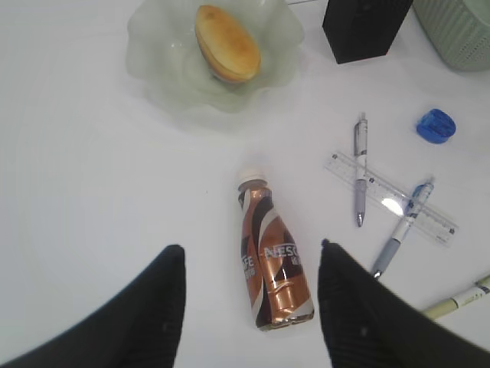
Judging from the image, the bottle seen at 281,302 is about 6.2 inches long.
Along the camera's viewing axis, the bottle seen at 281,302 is 13.3 inches out.
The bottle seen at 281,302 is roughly 2.1 inches across.
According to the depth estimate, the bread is 17.6 inches from the camera.
